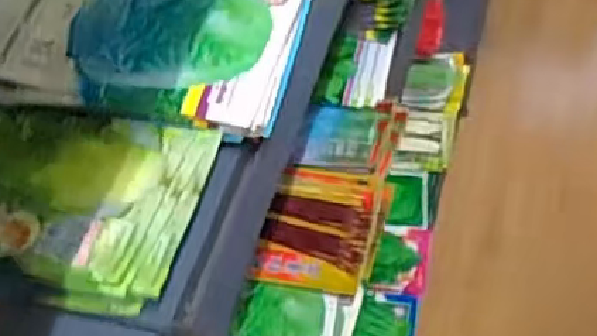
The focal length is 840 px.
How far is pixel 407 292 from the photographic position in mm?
1316

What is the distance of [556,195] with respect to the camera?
5.916ft

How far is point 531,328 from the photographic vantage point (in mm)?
1568

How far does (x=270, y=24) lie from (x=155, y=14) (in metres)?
0.075

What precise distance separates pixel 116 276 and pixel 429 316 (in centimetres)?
122.8

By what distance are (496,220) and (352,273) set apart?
38.57 inches

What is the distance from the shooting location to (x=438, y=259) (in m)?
1.658

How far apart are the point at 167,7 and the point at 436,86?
42.47 inches

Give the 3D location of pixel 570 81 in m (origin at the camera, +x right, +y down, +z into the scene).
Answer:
(0.629, -0.199, 1.953)

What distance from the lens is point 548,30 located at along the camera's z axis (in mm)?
1990

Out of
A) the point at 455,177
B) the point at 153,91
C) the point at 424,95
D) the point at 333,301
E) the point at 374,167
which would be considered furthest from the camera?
the point at 455,177

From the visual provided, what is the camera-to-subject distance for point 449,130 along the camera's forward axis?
151.8cm

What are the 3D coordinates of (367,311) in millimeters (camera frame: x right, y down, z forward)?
(107, 220, 1283)

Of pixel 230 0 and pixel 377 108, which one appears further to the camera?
pixel 377 108

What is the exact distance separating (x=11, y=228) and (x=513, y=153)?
1.535m

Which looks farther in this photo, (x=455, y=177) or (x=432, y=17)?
(x=455, y=177)

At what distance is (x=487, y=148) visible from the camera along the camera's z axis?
1857 millimetres

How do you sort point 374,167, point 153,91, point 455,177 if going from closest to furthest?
point 153,91 < point 374,167 < point 455,177

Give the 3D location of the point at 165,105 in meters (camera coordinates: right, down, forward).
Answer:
(-0.078, -0.037, 0.503)

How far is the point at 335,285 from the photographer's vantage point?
83.3 centimetres

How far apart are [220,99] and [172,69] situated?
1.50 inches

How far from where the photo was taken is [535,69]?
6.409 feet

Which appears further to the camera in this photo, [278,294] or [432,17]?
[432,17]
